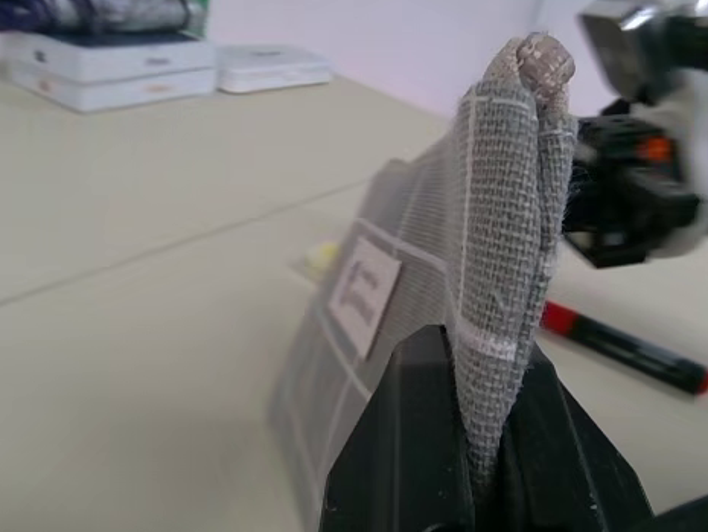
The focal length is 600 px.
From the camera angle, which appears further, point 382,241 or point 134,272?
point 134,272

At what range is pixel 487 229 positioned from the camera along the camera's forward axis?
0.220 feet

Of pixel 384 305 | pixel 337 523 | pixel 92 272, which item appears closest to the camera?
pixel 337 523

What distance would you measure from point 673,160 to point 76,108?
0.487m

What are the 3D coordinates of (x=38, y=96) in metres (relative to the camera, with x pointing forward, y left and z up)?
(0.562, 0.279, 0.150)

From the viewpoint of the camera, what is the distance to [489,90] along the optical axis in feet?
0.229

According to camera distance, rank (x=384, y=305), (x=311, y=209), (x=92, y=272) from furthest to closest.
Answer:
(x=311, y=209), (x=92, y=272), (x=384, y=305)

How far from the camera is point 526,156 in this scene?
0.068 metres

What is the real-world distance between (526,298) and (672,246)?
22.0cm

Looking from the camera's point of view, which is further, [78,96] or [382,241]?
[78,96]

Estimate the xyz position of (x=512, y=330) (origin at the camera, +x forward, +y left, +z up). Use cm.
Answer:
(6.5, -1.7, -0.7)

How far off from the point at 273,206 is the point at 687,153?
0.954ft

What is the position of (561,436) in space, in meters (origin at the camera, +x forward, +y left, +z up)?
(0.060, -0.021, -0.018)

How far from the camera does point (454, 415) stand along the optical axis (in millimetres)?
64

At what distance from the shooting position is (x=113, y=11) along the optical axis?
1.877 ft

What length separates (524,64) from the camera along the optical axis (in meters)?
0.075

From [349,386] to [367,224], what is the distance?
5.0 centimetres

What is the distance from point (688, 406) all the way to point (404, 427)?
1.128ft

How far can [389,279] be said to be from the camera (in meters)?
0.154

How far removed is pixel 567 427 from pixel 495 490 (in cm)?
1.0

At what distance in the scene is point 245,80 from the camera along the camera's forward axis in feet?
2.284

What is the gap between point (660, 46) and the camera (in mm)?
234

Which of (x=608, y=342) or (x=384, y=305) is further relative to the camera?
(x=608, y=342)
